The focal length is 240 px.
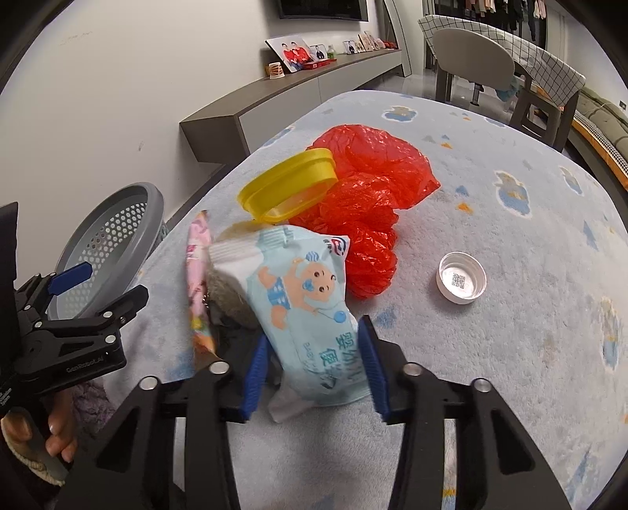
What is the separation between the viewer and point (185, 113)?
701mm

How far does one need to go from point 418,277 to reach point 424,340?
4.8 cm

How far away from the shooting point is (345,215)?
0.461 ft

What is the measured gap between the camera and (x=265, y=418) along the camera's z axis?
127mm

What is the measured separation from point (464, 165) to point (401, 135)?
3.98 inches

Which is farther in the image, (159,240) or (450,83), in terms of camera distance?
(450,83)

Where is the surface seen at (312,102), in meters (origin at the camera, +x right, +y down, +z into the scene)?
(-0.013, -0.750, 0.905)

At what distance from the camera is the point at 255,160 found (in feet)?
0.952

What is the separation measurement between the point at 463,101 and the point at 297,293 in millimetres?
2688

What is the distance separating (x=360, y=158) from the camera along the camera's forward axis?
0.151 m

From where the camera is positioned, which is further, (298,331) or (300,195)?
(300,195)

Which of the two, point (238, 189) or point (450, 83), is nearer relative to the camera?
point (238, 189)

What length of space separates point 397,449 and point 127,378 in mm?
215

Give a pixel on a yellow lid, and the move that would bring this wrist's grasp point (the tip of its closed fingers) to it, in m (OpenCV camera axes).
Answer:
[290, 188], offset (-0.015, -0.082, 0.004)

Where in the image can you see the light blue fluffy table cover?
[529,314]

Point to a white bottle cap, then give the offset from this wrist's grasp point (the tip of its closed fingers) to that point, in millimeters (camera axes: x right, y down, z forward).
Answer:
(461, 283), offset (111, -25, 31)

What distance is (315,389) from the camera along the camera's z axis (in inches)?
4.19

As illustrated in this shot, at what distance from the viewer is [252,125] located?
0.674 m

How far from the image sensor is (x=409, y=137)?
11.25 inches

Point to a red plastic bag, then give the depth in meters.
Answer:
(373, 184), 0.136 meters

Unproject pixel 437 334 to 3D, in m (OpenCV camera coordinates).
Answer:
(0.082, 0.045, 0.143)
